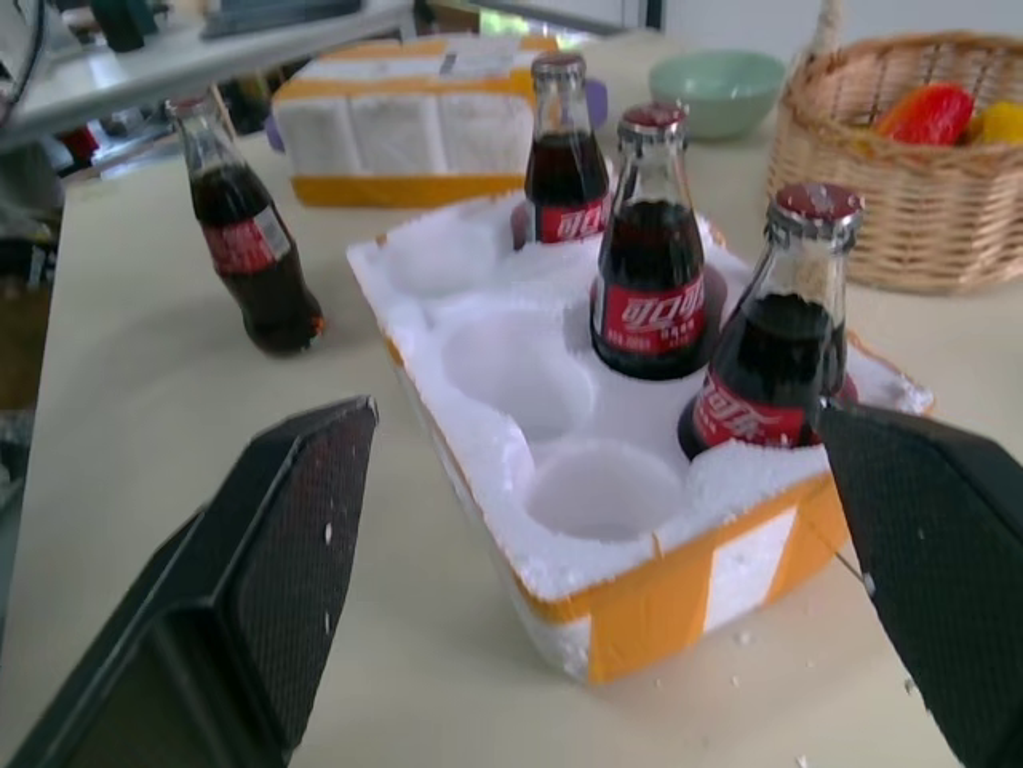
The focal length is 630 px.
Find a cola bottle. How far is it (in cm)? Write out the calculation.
Position in the image: (779, 352)
Edge pixels: (747, 441), (851, 193)
Size in the image = √((851 - 747)² + (441 - 193)²) = 269 px
Actual size ≈ 9.3 cm
Depth = focal length × actual size / size in the image = 630 × 9.3 / 269 = 21.8 cm
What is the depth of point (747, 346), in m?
0.226
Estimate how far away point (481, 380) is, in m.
0.306
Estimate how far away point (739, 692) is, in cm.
26.2
